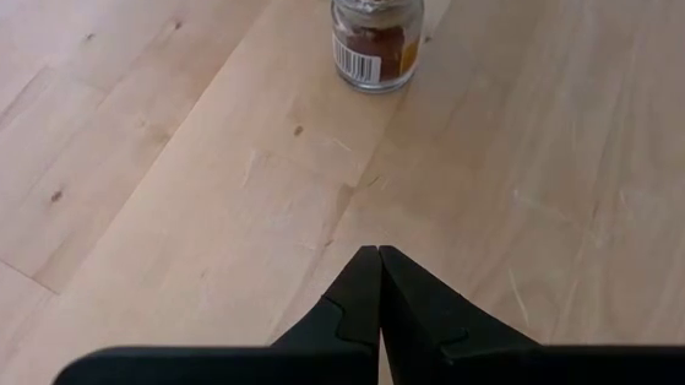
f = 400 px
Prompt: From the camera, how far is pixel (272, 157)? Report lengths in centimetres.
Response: 18.4cm

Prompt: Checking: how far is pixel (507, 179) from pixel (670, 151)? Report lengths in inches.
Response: 2.9in

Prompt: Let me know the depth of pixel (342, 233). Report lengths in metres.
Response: 0.168m

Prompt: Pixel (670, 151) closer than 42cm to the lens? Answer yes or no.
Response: yes

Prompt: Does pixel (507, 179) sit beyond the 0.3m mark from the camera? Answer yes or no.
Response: no

